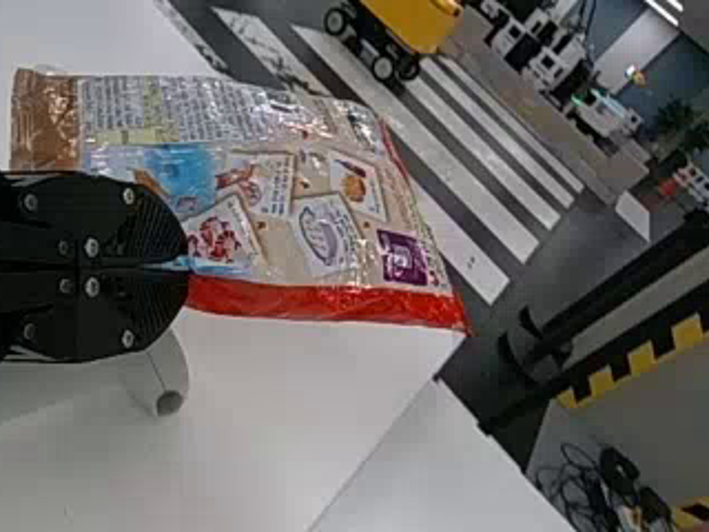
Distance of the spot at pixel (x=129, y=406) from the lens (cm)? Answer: Roughly 29.4 centimetres
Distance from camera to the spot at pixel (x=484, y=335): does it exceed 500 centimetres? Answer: Nope
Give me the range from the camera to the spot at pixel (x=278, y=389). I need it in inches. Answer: Roughly 14.5 inches
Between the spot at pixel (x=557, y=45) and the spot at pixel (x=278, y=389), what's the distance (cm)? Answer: Roughly 974.7 centimetres
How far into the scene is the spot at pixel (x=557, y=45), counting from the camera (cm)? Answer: Roughly 850.3 centimetres
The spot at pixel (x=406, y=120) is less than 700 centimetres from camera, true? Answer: Yep
